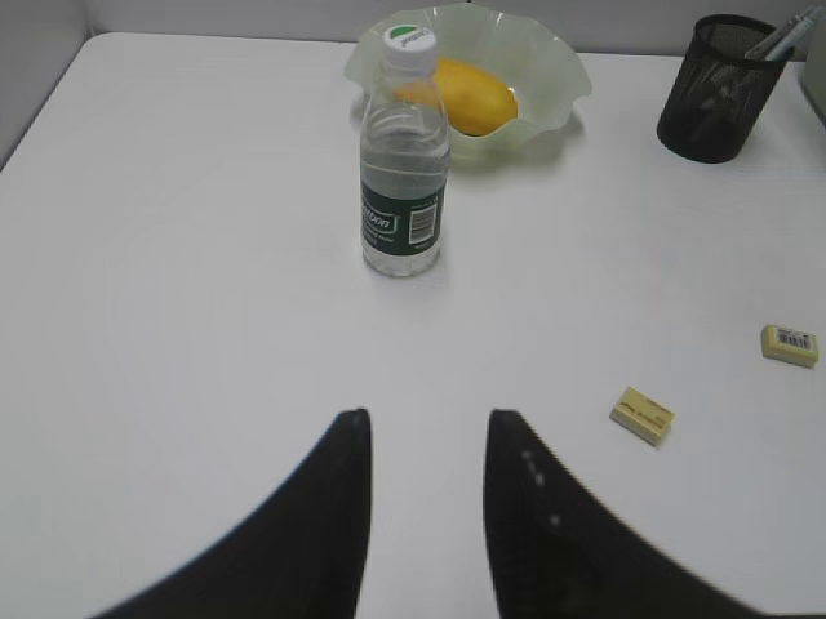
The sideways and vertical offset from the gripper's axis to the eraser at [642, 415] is 5 in right and 5 in down.
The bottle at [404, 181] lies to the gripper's left.
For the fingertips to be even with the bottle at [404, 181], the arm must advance 12 in.
